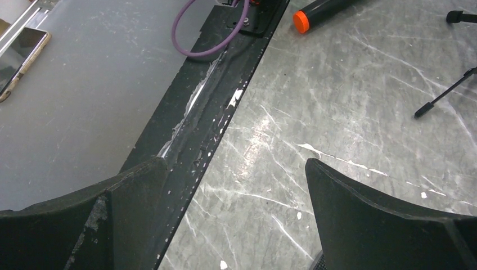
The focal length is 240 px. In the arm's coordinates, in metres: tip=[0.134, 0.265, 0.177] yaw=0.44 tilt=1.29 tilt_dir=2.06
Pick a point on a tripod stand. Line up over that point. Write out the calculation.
Tripod stand: pixel (456, 17)
Spot straight below the gripper: (261, 203)
Error right in the picture ≈ 0.285 m
Error up in the picture ≈ 0.245 m
Picture right, in the arm's axes = (cos(yaw), sin(yaw)) = (cos(0.44), sin(0.44)) = (0.905, 0.426)
Picture up, in the arm's axes = (-sin(yaw), cos(yaw)) = (-0.426, 0.905)
Move = error right × picture right + error up × picture up = 0.285 × (0.905, 0.426) + 0.245 × (-0.426, 0.905) = (0.154, 0.343) m
Target = tip + move = (0.134, 0.265) + (0.154, 0.343) = (0.288, 0.608) m
Distance to move = √(0.154² + 0.343²) = 0.376 m
Lined up to begin with (within 0.02 m)? 0.376 ≥ 0.02, so no
